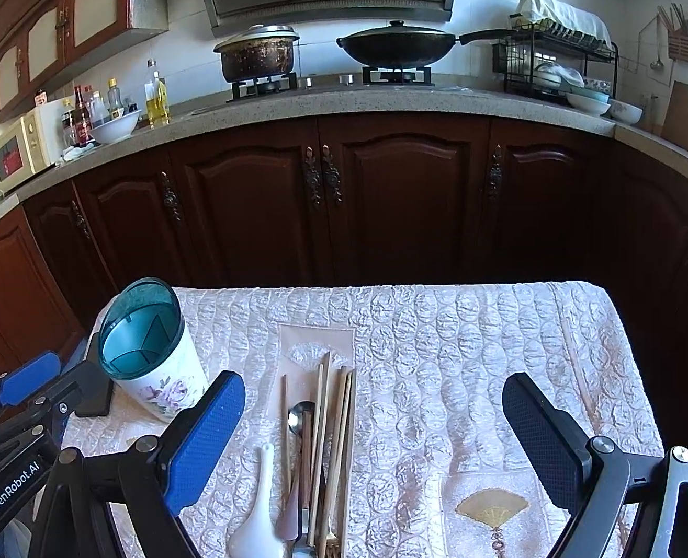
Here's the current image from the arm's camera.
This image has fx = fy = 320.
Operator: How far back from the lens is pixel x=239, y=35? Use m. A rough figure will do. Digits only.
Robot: 0.66
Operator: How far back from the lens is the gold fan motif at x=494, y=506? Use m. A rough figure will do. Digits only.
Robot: 0.22
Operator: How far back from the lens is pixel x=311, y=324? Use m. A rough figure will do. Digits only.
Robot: 0.41
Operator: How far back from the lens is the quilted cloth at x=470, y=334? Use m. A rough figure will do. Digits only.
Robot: 0.38
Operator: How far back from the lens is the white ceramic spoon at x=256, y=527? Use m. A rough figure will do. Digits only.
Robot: 0.23
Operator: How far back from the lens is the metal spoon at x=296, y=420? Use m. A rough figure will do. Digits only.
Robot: 0.33
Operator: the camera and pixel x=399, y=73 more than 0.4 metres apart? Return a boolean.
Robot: True
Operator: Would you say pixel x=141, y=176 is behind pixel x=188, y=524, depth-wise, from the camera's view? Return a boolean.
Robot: True
